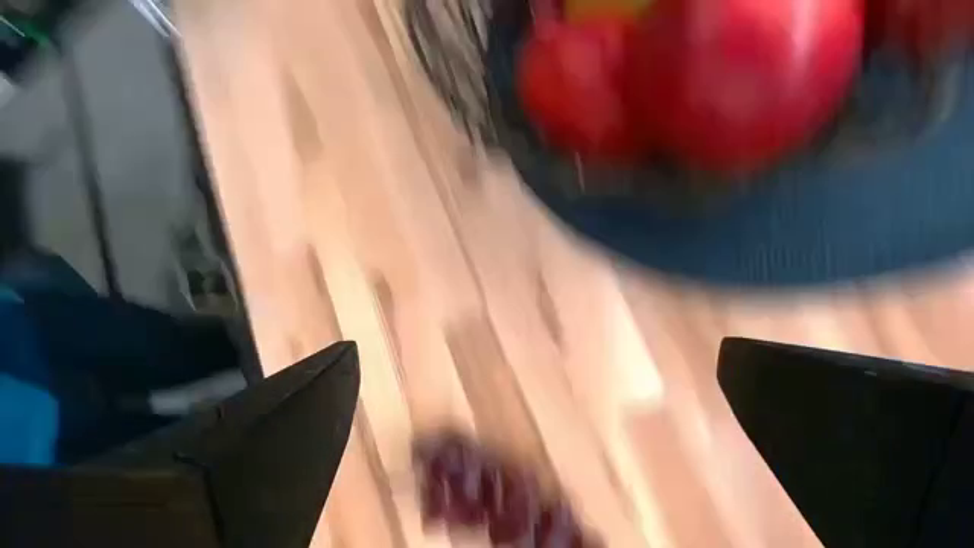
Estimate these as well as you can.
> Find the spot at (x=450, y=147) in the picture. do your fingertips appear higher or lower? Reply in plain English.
In the picture, the fingertips appear lower than the spot at (x=450, y=147).
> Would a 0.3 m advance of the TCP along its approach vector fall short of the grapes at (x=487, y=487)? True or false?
false
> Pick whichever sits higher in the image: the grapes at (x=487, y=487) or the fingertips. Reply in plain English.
In the image, the fingertips appear higher than the grapes at (x=487, y=487).
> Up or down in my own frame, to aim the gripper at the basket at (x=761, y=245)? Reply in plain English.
In the gripper's own frame, the vertical direction toward the basket at (x=761, y=245) is down.
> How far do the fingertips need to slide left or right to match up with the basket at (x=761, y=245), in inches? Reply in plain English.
The lateral offset of the basket at (x=761, y=245) from the gripper fingertips is 5.7 in to the right.
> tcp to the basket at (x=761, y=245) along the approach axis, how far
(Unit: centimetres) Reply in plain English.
The forward distance from the fingertips along the gripper's axis to the basket at (x=761, y=245) is 17.8 cm.
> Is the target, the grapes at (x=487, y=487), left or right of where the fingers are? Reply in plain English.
The grapes at (x=487, y=487) lies to the gripper's left.
